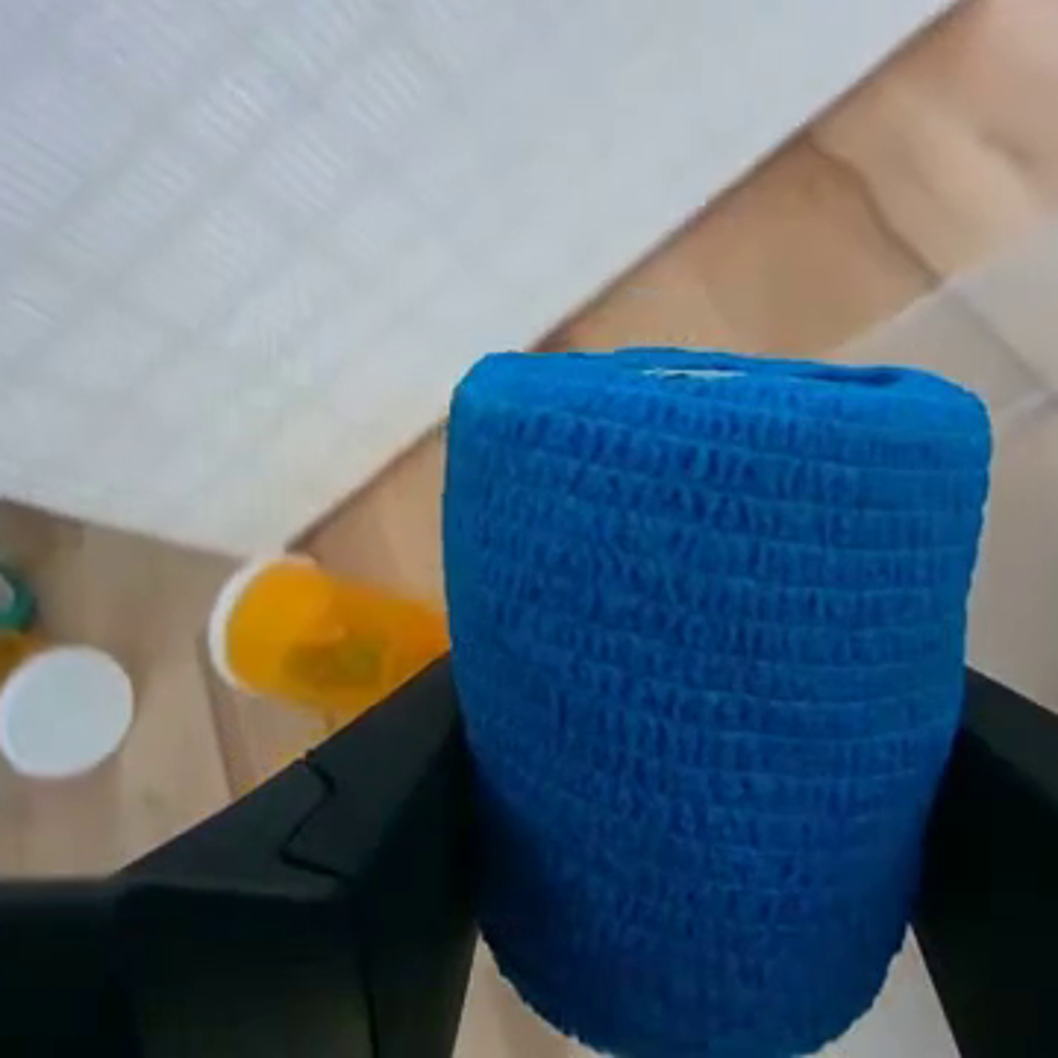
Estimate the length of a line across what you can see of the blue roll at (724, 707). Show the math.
Physical size ≈ 4.2 cm
Edges: (459, 687), (957, 725)
Size in pixels = √((957 - 459)² + (725 - 687)²) = 499 px
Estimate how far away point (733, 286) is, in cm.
29.5
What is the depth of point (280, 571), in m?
0.29
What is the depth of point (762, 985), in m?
0.08
